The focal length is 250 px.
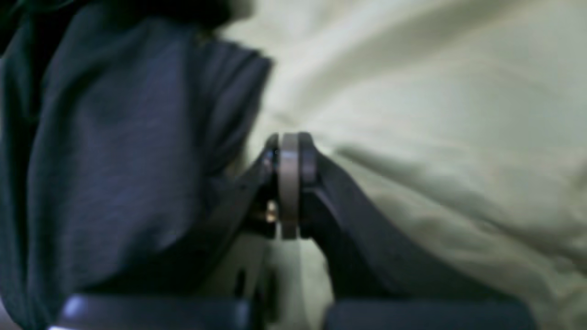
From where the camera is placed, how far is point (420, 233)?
11.9cm

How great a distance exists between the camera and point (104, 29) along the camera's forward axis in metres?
0.174

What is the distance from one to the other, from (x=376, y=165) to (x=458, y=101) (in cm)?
4.9

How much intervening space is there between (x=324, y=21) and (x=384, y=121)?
66mm

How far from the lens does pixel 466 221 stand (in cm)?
11.5

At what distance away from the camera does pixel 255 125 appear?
14.6 cm

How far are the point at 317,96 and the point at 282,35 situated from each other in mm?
43

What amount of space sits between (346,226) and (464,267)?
0.086 metres

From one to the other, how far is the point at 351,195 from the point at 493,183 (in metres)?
0.081

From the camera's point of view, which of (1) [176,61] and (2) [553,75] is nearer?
(2) [553,75]

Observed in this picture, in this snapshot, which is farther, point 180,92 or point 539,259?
point 180,92

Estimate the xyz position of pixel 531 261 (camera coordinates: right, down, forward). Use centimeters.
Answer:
(10.3, 4.2, 10.8)

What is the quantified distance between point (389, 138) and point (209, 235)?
3.87 inches

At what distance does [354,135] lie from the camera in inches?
5.13

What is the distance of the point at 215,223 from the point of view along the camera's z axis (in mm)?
67

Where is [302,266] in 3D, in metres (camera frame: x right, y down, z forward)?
(0.005, 0.053, 0.132)

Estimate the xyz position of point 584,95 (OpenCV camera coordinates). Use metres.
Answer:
(0.126, -0.031, 0.107)

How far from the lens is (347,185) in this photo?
3.14 inches

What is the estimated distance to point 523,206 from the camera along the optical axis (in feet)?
0.357

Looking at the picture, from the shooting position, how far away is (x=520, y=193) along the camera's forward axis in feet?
0.359
